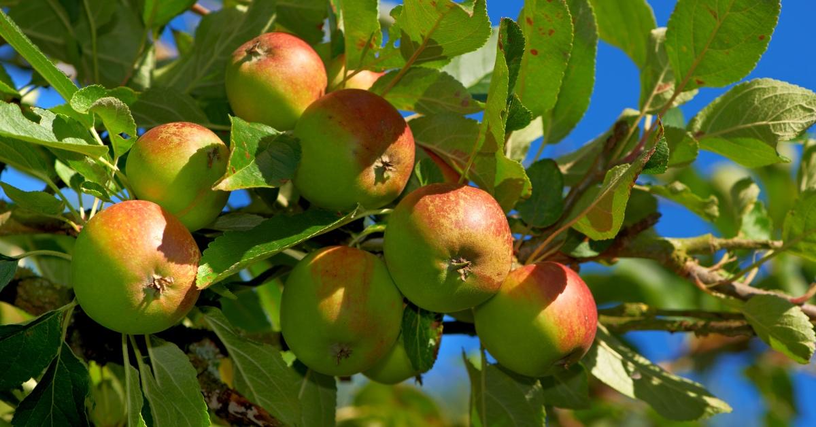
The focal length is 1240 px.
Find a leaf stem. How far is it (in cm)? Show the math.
Position in the image: (42, 253)
Endpoints: (11, 257), (69, 255)
Span in the image = √((69 - 11)² + (257 - 255)²) = 58 px
True span ≈ 3.2 cm
Distance = focal length · true span / span in the image = 1240 · 3.2 / 58 = 68.4 cm
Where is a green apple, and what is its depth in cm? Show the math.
Position in the image: (134, 268)
Endpoints: (120, 203), (151, 332)
Span in the image = √((151 - 120)² + (332 - 203)²) = 133 px
True span ≈ 6.6 cm
Distance = focal length · true span / span in the image = 1240 · 6.6 / 133 = 61.5 cm
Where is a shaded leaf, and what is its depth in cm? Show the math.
Position in the image: (262, 242)
Endpoints: (199, 268), (355, 212)
Span in the image = √((355 - 199)² + (268 - 212)²) = 166 px
True span ≈ 8.4 cm
Distance = focal length · true span / span in the image = 1240 · 8.4 / 166 = 62.7 cm
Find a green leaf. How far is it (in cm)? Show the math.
Position in the image: (494, 124)
Endpoints: (504, 211), (506, 18)
Span in the image = √((506 - 504)² + (211 - 18)²) = 193 px
True span ≈ 10.5 cm
Distance = focal length · true span / span in the image = 1240 · 10.5 / 193 = 67.5 cm
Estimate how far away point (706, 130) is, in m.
0.784
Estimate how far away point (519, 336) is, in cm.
67.4
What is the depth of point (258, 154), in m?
0.626
